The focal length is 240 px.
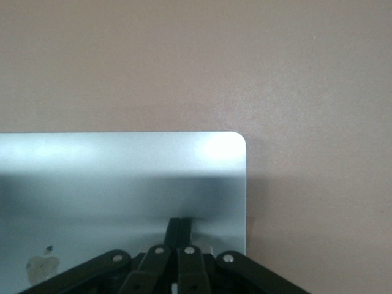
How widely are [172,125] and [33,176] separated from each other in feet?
0.389

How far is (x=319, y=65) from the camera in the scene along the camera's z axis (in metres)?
0.170

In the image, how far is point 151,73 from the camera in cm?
18.6

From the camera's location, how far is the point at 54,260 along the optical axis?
182 mm

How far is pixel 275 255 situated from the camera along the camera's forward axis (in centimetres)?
16.9

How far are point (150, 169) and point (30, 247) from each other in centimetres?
11.7

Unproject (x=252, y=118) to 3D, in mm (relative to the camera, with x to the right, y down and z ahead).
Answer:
(41, -22, 175)

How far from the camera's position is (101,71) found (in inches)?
7.56

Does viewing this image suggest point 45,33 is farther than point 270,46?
Yes

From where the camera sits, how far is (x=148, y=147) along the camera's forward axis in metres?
0.174

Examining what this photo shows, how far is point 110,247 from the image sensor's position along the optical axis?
177mm

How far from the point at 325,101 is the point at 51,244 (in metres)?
0.232

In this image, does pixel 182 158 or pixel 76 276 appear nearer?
pixel 76 276

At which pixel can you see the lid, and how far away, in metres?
(121, 177), 0.177 metres

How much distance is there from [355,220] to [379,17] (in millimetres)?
143

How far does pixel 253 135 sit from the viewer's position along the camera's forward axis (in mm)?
174

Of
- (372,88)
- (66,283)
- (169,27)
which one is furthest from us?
(169,27)

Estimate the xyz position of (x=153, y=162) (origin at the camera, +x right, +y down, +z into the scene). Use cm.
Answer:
(-3.2, 1.0, 17.4)
